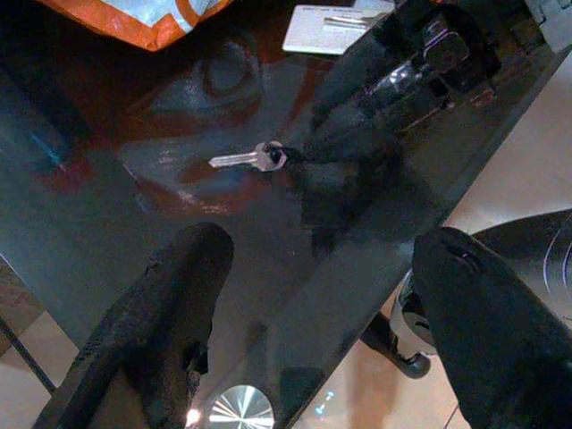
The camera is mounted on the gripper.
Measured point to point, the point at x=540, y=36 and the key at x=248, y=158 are 15.1 centimeters apart.
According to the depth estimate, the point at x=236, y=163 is 22.2 centimeters from the camera.
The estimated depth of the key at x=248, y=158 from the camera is 22.1 centimeters.
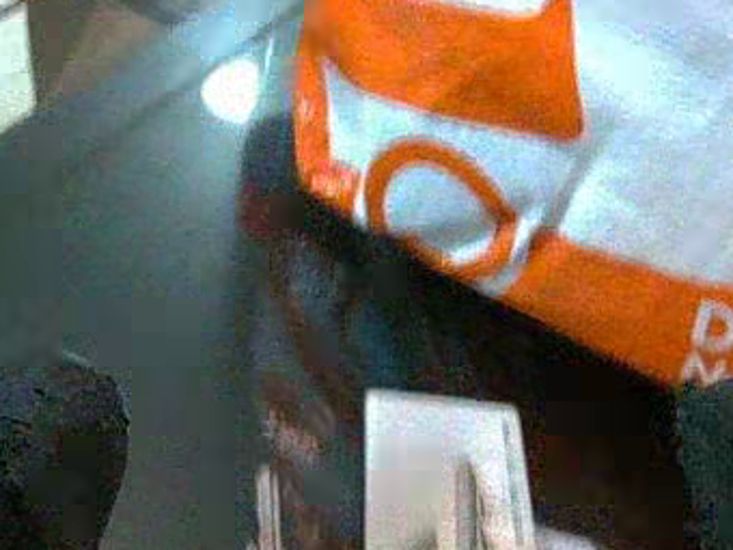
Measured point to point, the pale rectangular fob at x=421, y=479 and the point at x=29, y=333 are 13.7 centimeters apart.
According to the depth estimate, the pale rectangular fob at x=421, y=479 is 26.7 centimeters from the camera.
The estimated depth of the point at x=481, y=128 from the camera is 26.9 centimeters.
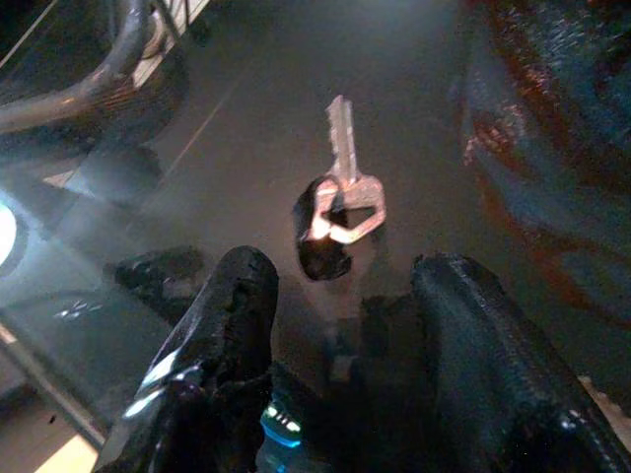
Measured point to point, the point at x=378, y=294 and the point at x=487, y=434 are 5.8 centimeters apart.
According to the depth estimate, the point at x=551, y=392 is 5.6 centimeters from the camera.
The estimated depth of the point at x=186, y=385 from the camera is 5.8 centimeters.
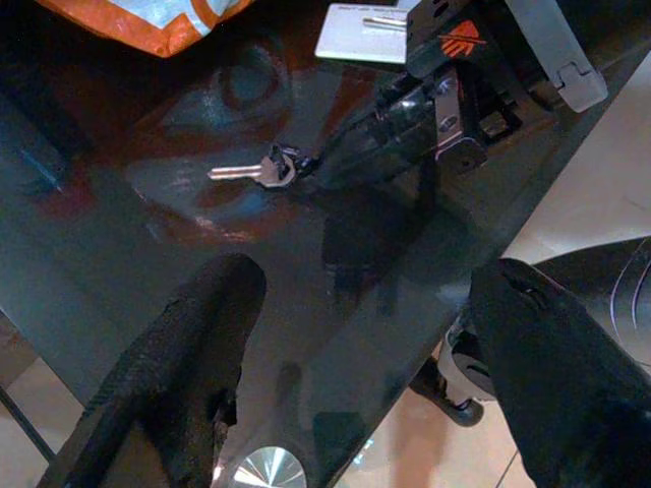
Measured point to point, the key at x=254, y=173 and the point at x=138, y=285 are 8.3 centimeters apart.
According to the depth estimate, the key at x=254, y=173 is 22.6 centimeters from the camera.
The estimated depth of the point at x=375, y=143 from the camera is 16.4 centimeters.
